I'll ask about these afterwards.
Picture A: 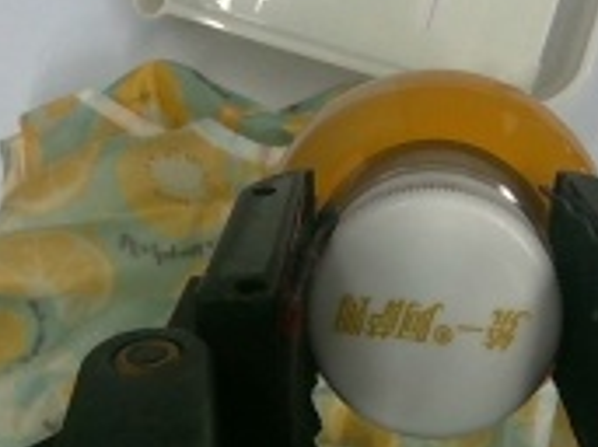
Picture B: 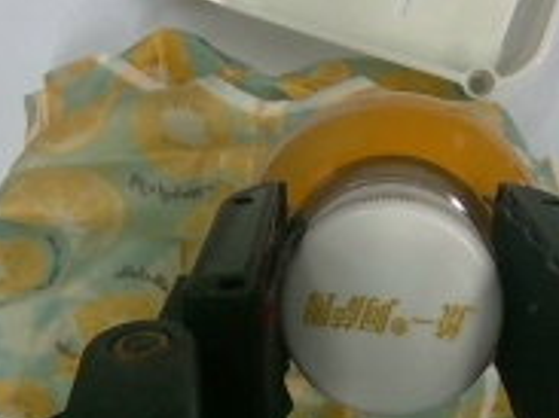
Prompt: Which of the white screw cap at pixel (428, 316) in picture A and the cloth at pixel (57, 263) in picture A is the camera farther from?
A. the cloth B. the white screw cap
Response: A. the cloth

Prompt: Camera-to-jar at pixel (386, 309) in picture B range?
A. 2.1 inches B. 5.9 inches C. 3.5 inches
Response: C. 3.5 inches

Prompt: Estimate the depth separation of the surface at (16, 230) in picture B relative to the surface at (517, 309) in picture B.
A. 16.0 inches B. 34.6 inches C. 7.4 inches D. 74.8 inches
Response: C. 7.4 inches

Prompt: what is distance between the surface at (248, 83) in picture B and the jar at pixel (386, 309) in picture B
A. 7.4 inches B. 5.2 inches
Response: A. 7.4 inches

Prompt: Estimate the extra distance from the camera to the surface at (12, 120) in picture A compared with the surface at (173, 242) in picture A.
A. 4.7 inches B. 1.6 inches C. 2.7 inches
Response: A. 4.7 inches

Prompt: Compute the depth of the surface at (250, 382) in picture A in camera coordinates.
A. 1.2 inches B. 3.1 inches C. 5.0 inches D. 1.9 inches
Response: B. 3.1 inches

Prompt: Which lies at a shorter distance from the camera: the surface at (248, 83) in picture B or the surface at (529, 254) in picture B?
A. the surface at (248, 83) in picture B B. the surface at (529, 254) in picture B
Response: B. the surface at (529, 254) in picture B

